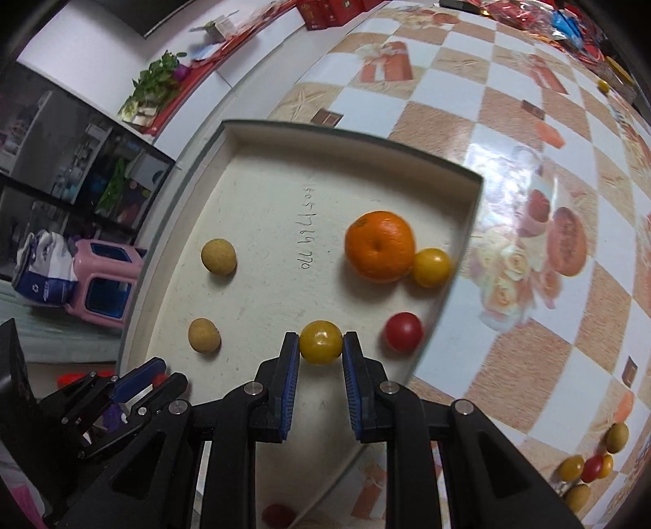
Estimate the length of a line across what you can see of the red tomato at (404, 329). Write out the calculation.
True size ≈ 2.2 cm
Edges: (392, 349), (414, 314)
Size in pixels = √((414 − 392)² + (349 − 314)²) = 41 px
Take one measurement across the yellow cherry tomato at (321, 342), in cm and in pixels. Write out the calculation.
True size ≈ 2.2 cm
Edges: (321, 320), (321, 365)
Size in pixels = 365 − 320 = 45 px
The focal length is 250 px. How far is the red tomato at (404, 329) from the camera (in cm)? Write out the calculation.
Distance = focal length × true size / size in pixels = 250 × 2.2 / 41 = 13.4 cm
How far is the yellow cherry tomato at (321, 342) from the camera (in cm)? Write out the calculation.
Distance = focal length × true size / size in pixels = 250 × 2.2 / 45 = 12.2 cm
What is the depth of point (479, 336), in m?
0.125
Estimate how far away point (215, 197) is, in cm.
20.4
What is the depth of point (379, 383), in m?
0.080
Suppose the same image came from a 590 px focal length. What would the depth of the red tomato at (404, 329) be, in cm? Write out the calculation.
Distance = focal length × true size / size in pixels = 590 × 2.2 / 41 = 31.7 cm
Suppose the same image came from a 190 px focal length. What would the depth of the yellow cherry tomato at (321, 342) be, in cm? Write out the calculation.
Distance = focal length × true size / size in pixels = 190 × 2.2 / 45 = 9.3 cm
